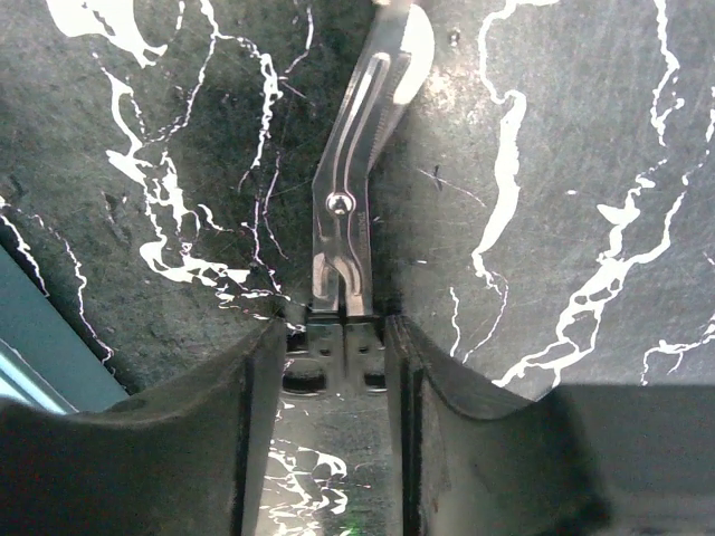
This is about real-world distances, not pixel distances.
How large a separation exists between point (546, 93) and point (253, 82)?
69mm

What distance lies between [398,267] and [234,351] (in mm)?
57

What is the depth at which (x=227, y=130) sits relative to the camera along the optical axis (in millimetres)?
104

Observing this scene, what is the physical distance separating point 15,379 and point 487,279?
0.458 ft

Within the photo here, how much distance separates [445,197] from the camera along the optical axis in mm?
121

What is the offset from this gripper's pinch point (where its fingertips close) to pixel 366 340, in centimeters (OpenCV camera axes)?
(1.1, 0.7, 0.6)

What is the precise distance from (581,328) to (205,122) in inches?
5.74

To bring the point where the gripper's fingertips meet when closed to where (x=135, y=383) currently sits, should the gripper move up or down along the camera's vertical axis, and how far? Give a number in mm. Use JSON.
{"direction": "down", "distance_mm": 26}

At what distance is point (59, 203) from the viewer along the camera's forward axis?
114mm

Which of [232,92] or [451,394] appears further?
[232,92]

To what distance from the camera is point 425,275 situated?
14.0 cm

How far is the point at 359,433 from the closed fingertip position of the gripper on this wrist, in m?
0.08

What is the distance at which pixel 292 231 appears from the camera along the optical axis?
12.5 centimetres

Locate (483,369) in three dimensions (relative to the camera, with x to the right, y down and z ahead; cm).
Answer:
(5.0, 3.9, 17.7)

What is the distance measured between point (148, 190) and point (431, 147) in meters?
0.07

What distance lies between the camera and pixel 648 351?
0.18 m

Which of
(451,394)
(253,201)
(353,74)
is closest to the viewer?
(451,394)

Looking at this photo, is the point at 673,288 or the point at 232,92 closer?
the point at 232,92

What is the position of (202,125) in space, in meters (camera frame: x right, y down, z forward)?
(-0.037, -0.035, 0.103)

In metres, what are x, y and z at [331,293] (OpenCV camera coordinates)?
(-0.009, 0.007, 0.140)

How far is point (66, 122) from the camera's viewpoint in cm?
10.1

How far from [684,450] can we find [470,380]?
2.21 inches

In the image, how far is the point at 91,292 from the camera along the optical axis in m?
0.14

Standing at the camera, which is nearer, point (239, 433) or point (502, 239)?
point (239, 433)

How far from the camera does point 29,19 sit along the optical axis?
0.09 metres

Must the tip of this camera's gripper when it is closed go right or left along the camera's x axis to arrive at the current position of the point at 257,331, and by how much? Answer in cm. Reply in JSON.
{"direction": "left", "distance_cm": 2.0}

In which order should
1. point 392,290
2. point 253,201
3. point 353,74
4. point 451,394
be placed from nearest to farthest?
1. point 451,394
2. point 353,74
3. point 253,201
4. point 392,290
